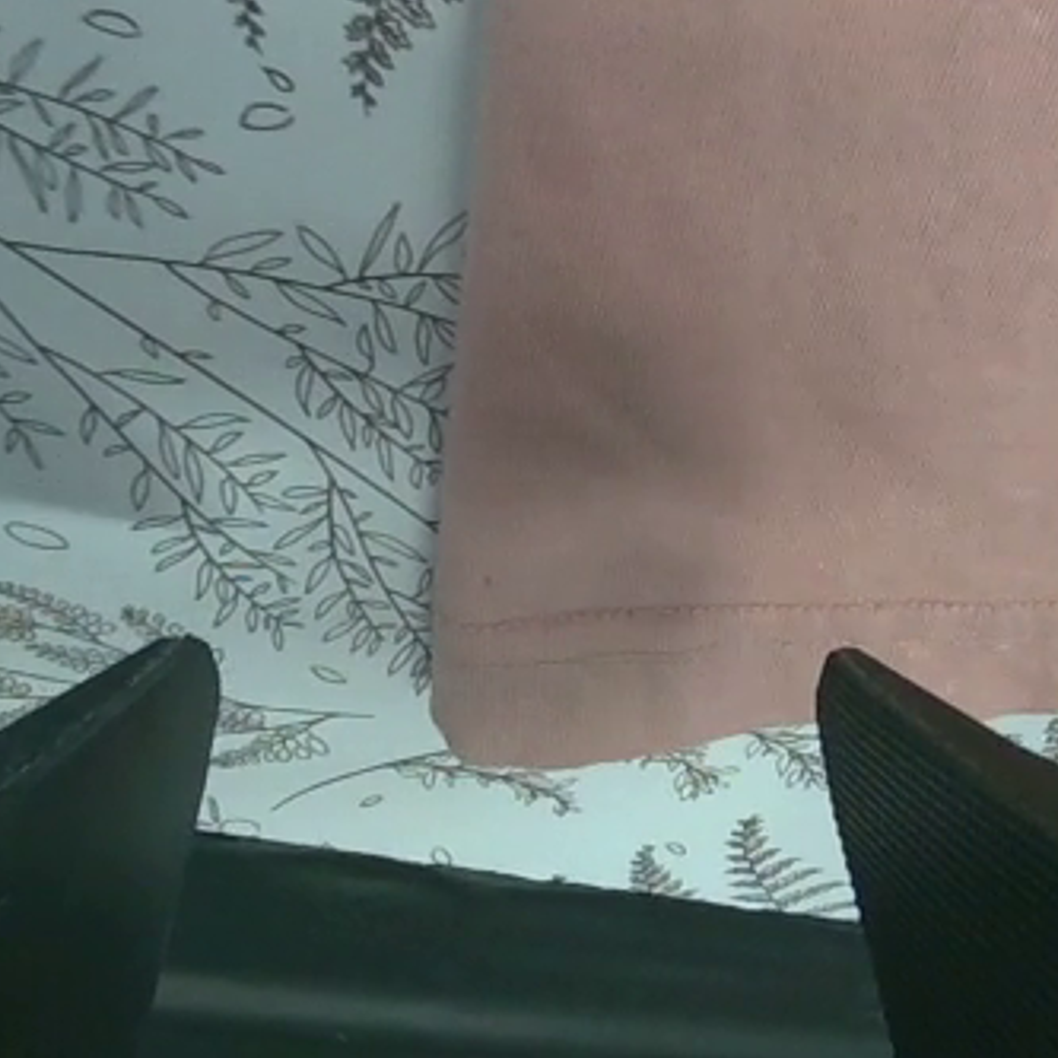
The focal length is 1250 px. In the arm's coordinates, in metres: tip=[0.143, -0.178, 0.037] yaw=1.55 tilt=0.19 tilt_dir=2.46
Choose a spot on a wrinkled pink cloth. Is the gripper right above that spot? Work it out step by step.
Wrinkled pink cloth: at (1008, 284)
Where the gripper would land: (485, 536)
Gap right in the picture: about 0.063 m
Gap up in the picture: about 0.035 m
Picture right, in the arm's axes = (cos(yaw), sin(yaw)) = (cos(1.55), sin(1.55)) = (0.021, 1.000)
Picture up, in the arm's axes = (-sin(yaw), cos(yaw)) = (-1.000, 0.021)
Move = gap right * picture right + gap up * picture up = 0.063 * (0.021, 1.000) + 0.035 * (-1.000, 0.021) = (-0.034, 0.064) m
New position = tip + move = (0.143, -0.178) + (-0.034, 0.064) = (0.109, -0.114) m
Distance to move = sqrt((-0.034)^2 + 0.064^2) = 0.072 m
Lined up (within 0.02 m)? 0.072 >= 0.02, so no
